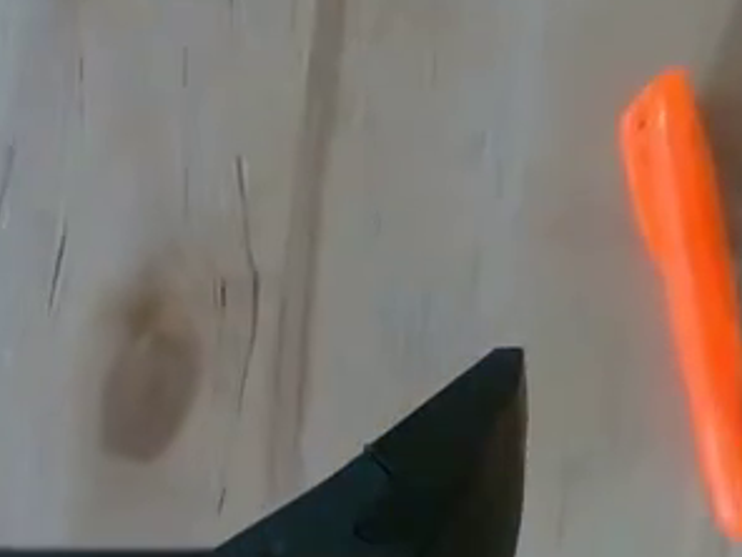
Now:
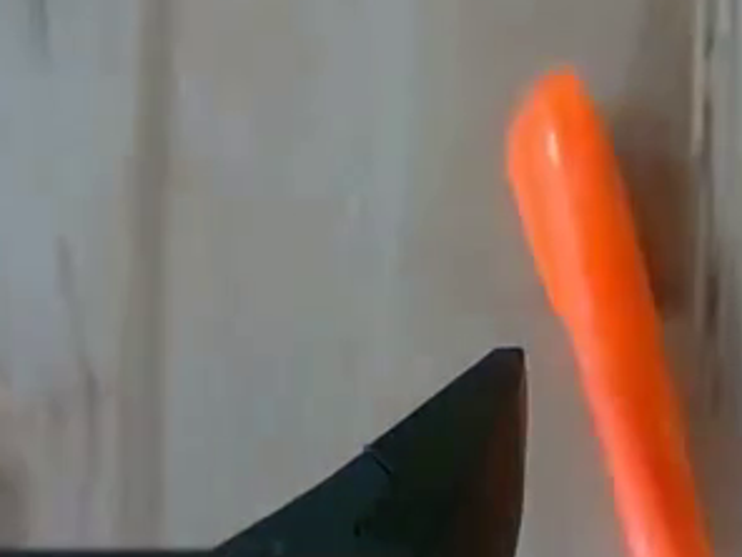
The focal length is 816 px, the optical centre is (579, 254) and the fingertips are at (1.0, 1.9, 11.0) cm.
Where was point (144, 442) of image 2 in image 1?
[298, 334]
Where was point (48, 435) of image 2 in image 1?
[217, 317]
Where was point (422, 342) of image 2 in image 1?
[536, 280]
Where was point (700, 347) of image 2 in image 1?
out of view
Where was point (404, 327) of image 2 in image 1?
[524, 264]
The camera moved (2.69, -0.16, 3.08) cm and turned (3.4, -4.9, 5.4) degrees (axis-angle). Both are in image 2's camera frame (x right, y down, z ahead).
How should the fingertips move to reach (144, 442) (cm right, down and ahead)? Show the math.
Match in image 1: (298, 334)
Lens distortion: small
Without the rotation = (298, 334) rotated by (-3.4, 4.9, -5.4) degrees = (383, 403)
Shift in x = 383 - 144 = 239 px
Pixels from centre = 383 - 579 = -196 px
Depth = (focal length × move right - pixels from centre × move ahead) / shift = (816 × 2.69 - (-196) × 3.08) / 239 = (2195.04 - (-603.68)) / 239 = 2798.72 / 239 = 11.7 cm
Right of the camera = (x - centre x) × depth / focal length = (144 - 579) × 11.7 / 816 = -6.2 cm
Down from the camera = (y - centre y) × depth / focal length = (442 - 254) × 11.7 / 816 = 2.7 cm
From the fingertips = (right, down, depth) - fingertips = (-6.2, 2.7, 11.7) - (1.0, 1.9, 11.0) = (-7.2, 0.8, 0.7) cm
Is that point where the fingertips would close? no
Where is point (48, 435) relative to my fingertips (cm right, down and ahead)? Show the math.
Match in image 1: (217, 317)
Lens distortion: small
Without the rotation = (217, 317) rotated by (-3.4, 4.9, -5.4) degrees = (305, 393)
Shift in x = 305 - 48 = 257 px
Pixels from centre = 305 - 579 = -274 px
Depth = (focal length × move right - pixels from centre × move ahead) / shift = (816 × 2.69 - (-274) × 3.08) / 257 = (2195.04 - (-843.92)) / 257 = 3038.96 / 257 = 11.8 cm
Right of the camera = (x - centre x) × depth / focal length = (48 - 579) × 11.8 / 816 = -7.7 cm
Down from the camera = (y - centre y) × depth / focal length = (435 - 254) × 11.8 / 816 = 2.6 cm
From the fingertips = (right, down, depth) - fingertips = (-7.7, 2.6, 11.8) - (1.0, 1.9, 11.0) = (-8.7, 0.7, 0.8) cm
Is that point where the fingertips would close? no
